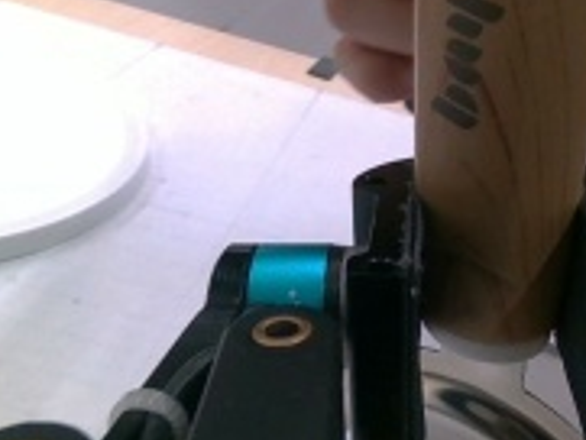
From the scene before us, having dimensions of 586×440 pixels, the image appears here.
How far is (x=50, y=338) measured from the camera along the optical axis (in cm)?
30.3

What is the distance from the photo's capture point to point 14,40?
521mm

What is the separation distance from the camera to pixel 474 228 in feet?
0.287

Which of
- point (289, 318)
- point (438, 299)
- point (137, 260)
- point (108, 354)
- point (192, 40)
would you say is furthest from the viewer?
point (192, 40)

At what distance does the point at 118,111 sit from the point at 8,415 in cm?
21.3

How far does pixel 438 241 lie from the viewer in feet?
0.300

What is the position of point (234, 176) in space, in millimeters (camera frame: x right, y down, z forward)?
(-32, -26, 421)

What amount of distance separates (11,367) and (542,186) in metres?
0.252

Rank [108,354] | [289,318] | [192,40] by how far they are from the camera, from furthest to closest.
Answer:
[192,40] → [108,354] → [289,318]

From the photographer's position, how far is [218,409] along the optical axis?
6.0 centimetres

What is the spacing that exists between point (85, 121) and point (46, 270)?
0.119 m

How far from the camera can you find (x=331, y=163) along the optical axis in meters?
0.451

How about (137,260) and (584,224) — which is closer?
(584,224)

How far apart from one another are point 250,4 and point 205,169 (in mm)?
2305

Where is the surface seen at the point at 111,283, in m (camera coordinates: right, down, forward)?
(-0.078, 0.028, 0.334)

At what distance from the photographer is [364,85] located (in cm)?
18.8

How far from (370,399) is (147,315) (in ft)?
0.820

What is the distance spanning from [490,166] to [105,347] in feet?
0.808

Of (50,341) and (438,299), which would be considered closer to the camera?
(438,299)

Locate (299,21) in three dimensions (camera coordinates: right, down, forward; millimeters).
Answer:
(30, -722, 2551)

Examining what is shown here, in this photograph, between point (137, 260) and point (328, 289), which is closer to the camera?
point (328, 289)

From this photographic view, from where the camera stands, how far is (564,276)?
3.56 inches

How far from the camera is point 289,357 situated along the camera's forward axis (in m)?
0.066
